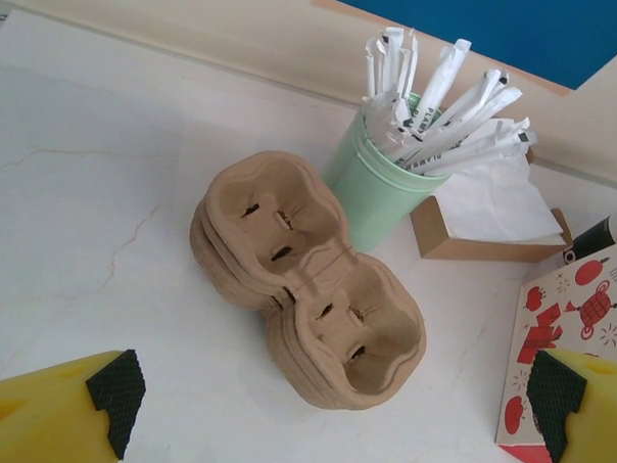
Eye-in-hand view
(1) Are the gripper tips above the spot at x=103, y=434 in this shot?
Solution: yes
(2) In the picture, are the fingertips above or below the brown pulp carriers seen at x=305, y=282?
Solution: below
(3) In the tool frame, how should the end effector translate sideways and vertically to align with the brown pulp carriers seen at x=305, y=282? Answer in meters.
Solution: 0.019 meters to the left and 0.107 meters down
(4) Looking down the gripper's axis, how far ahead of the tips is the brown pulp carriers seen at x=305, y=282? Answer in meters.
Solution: 0.192 meters
